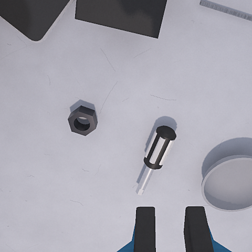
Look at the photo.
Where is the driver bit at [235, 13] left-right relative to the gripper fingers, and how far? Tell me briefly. I'd say 6.5 cm to the right.
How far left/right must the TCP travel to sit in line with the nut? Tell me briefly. Roughly 8.4 cm to the left for the nut.
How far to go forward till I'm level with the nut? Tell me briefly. 15.8 cm ahead.
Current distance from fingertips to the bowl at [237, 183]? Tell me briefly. That's about 23.0 cm.
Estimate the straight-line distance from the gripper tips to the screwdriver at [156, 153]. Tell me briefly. Estimated at 15.7 cm.
